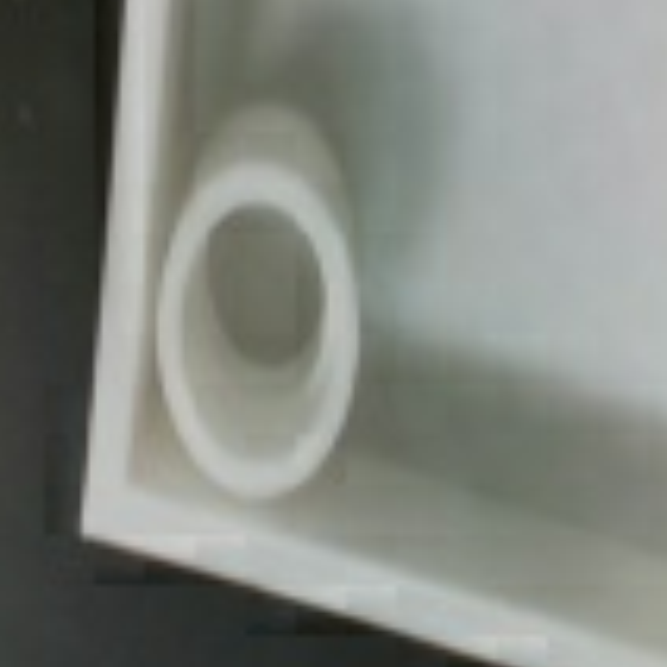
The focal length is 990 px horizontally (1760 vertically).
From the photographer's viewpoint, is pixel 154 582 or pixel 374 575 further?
pixel 154 582

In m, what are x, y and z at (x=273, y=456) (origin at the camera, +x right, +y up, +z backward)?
(-0.010, -0.011, -0.164)

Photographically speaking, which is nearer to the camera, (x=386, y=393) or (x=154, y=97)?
(x=154, y=97)

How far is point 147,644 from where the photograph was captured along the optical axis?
7.93 inches

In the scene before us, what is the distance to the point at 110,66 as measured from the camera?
0.591 feet

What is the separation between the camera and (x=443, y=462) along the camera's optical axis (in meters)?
0.19

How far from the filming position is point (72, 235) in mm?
186

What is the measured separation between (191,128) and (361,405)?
0.04 metres

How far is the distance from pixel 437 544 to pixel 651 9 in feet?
0.22

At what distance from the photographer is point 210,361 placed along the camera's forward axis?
174 millimetres

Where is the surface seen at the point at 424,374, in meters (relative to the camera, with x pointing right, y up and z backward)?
(0.018, -0.004, -0.191)

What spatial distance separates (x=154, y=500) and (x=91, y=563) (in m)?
0.04

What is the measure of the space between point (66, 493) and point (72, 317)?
0.067 feet

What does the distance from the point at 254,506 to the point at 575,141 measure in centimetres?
7.0

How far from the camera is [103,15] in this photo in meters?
0.18

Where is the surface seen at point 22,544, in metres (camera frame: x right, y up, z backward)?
(-0.061, -0.023, -0.197)

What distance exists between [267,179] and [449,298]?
1.82 inches

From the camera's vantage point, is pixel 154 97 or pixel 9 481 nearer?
pixel 154 97

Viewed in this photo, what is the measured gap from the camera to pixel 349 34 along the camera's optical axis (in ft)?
0.59

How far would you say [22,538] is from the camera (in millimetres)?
197

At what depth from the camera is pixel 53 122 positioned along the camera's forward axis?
182 mm
